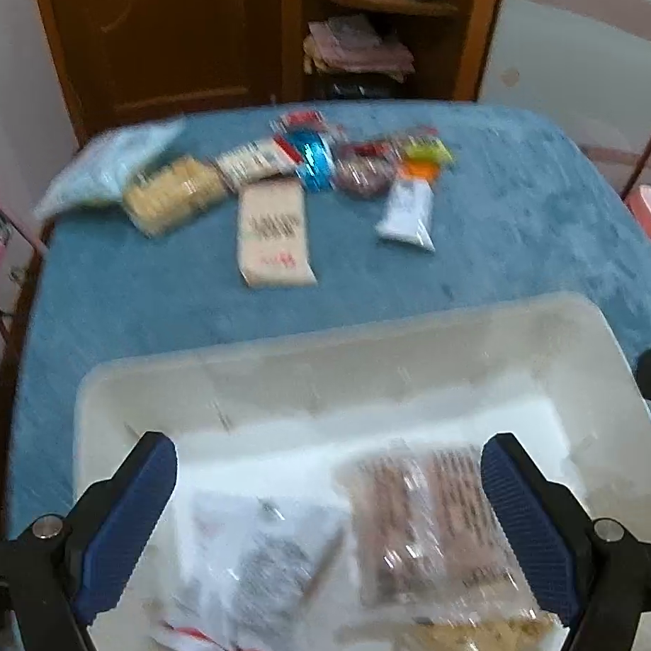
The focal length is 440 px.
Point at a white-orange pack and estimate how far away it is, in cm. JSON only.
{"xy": [409, 204], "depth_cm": 38.7}
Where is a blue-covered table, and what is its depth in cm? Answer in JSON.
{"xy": [504, 239], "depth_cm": 39.3}
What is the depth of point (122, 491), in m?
0.082
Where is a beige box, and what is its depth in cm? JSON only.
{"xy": [274, 243], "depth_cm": 36.0}
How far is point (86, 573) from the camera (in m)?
0.061
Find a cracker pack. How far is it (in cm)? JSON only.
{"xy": [175, 193], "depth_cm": 37.2}
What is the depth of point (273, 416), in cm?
28.4
